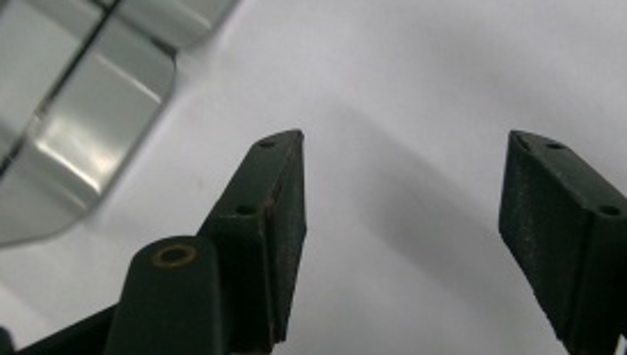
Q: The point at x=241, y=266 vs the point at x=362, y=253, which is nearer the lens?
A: The point at x=241, y=266.
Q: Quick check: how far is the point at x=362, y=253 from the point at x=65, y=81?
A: 10.2 centimeters.
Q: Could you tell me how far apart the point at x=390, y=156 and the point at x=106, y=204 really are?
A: 8.5 centimeters.
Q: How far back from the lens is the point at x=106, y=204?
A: 15.3 centimeters.
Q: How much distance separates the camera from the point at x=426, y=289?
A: 13.9 centimeters.
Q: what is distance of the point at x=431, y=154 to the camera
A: 13.9 centimeters.
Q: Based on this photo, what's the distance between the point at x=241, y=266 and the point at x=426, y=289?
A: 7.9 centimeters.
